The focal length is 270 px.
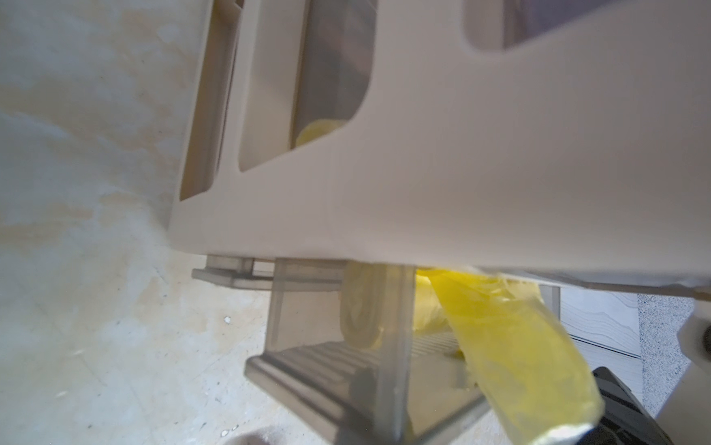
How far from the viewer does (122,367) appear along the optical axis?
0.448ft

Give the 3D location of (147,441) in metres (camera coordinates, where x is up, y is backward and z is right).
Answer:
(-0.105, -0.141, -0.107)

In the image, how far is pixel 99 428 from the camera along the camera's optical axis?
0.426 ft

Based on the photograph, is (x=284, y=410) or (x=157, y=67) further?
(x=284, y=410)

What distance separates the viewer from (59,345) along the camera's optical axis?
123 mm

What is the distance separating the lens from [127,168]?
0.14 metres

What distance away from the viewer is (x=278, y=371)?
87mm

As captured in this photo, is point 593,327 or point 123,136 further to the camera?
point 593,327

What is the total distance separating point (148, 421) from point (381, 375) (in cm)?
14.9

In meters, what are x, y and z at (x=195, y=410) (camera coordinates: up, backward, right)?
(-0.101, -0.157, -0.091)

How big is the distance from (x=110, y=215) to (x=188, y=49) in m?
0.10

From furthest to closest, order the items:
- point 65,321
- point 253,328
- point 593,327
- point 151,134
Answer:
point 593,327, point 253,328, point 151,134, point 65,321

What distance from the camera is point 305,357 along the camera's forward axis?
8.8 centimetres

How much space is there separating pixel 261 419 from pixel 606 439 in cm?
19.6

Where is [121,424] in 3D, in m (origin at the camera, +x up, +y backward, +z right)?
(-0.092, -0.135, -0.114)

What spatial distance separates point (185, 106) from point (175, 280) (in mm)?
93

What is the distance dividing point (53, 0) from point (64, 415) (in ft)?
0.56

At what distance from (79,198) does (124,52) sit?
0.07 m

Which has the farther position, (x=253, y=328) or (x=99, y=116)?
(x=253, y=328)

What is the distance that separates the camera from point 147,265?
5.75 inches

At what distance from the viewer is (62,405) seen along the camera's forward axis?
0.12 metres

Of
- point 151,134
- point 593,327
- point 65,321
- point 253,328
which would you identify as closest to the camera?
point 65,321

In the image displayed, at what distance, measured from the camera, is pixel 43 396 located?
0.12m
